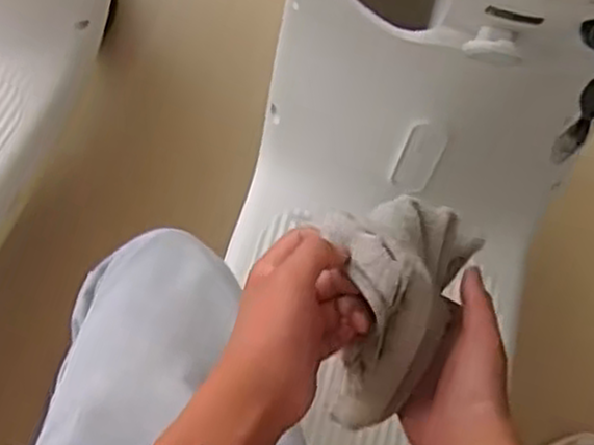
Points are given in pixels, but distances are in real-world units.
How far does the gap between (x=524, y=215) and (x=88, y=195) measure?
2.762 feet

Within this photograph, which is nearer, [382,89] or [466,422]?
[466,422]

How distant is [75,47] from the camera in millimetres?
1067

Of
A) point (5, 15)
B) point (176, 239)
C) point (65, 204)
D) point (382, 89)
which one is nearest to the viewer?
point (176, 239)

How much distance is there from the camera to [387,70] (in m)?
0.891

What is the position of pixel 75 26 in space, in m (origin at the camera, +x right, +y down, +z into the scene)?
(-0.292, -0.259, 1.048)

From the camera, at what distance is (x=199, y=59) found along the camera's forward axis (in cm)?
155.6

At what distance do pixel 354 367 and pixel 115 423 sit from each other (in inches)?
6.63

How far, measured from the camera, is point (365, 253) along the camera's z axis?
50.3 cm

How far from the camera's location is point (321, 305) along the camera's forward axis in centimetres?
53.5

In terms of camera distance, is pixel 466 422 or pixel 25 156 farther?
pixel 25 156

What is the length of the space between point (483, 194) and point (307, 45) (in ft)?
0.890

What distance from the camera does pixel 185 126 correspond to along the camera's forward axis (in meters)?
1.595

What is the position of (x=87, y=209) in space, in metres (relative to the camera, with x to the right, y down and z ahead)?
(-0.394, -0.024, 1.509)

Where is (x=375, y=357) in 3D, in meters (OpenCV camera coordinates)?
(0.051, 0.090, 0.557)

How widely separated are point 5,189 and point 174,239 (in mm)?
406

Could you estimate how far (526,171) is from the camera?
969 mm

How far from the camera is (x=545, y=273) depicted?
59.24 inches

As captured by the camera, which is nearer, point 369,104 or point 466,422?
point 466,422

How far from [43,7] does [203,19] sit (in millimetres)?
561

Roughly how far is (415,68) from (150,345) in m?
0.468

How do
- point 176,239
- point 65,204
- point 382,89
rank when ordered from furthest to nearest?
point 65,204, point 382,89, point 176,239

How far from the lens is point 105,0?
3.489ft
